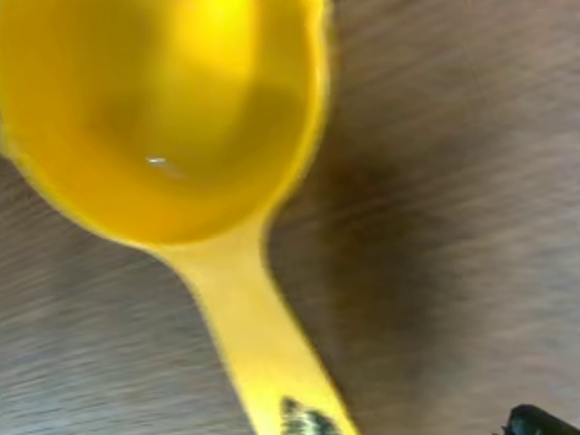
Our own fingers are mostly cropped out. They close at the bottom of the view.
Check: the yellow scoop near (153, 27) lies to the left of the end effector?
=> yes
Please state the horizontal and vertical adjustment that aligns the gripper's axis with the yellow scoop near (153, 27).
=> Shift 1.6 centimetres left and 5.6 centimetres up.
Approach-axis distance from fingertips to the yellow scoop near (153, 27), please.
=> I'd say 6.2 centimetres.
